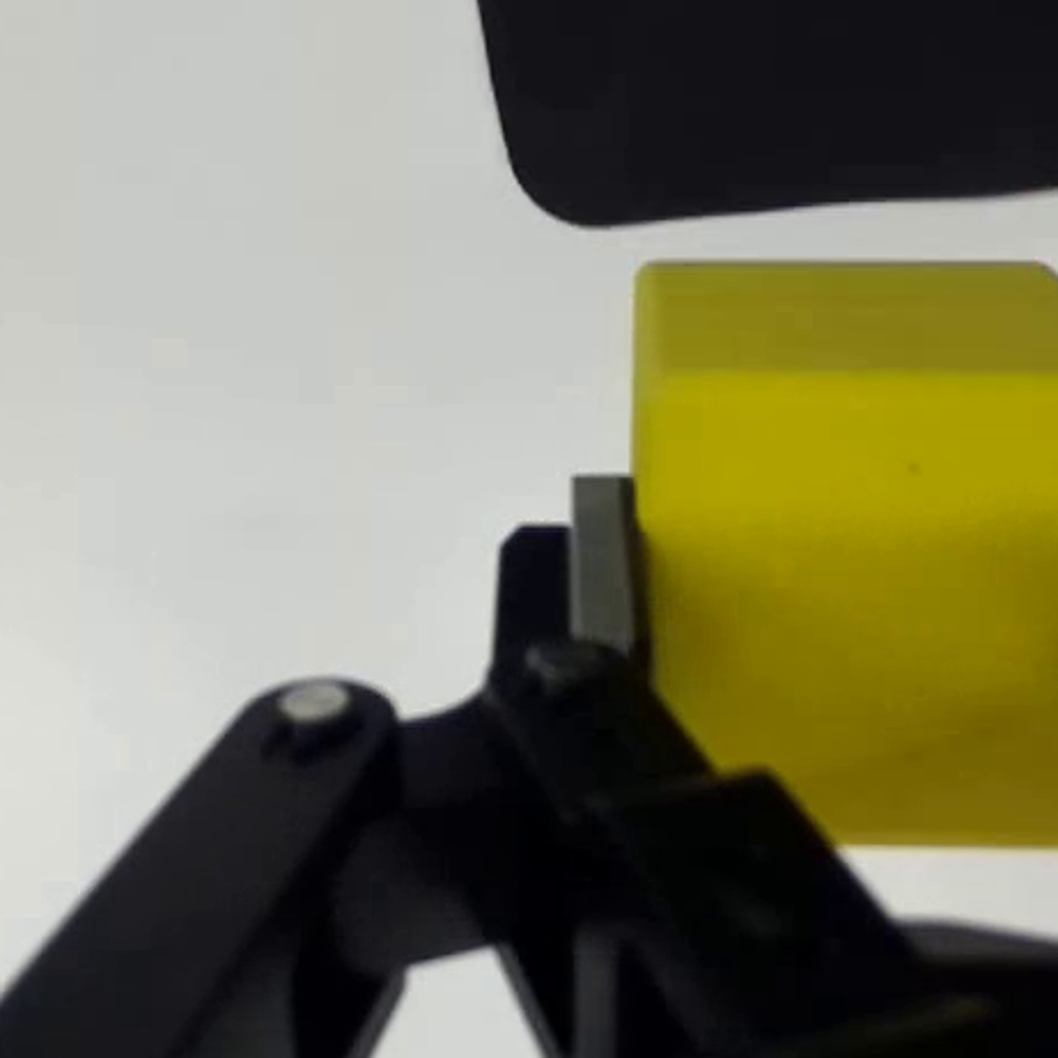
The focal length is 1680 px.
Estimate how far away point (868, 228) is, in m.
0.352
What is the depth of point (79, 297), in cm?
38.3
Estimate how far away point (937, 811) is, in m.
0.164
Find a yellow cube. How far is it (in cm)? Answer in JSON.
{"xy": [914, 549], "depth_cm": 15.6}
